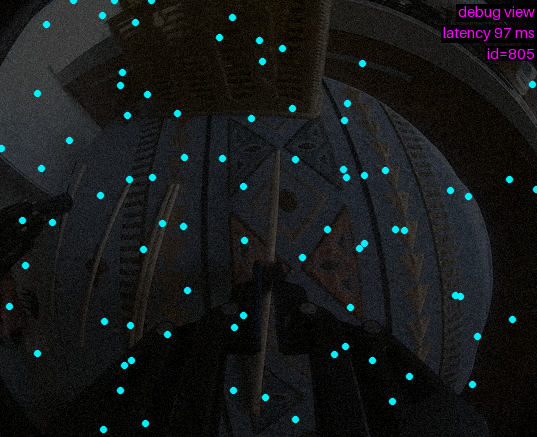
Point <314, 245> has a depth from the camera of 144 mm.
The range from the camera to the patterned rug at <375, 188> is 154 mm.
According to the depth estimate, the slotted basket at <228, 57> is 124 mm from the camera.
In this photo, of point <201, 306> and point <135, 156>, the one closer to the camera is point <201, 306>.
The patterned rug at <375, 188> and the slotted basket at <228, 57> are 161 mm apart.
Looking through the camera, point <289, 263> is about 142 mm away.
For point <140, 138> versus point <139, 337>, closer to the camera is point <139, 337>.
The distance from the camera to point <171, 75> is 143 mm.
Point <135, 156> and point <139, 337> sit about 182 mm from each other.
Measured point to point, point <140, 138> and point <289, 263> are 210 mm apart.
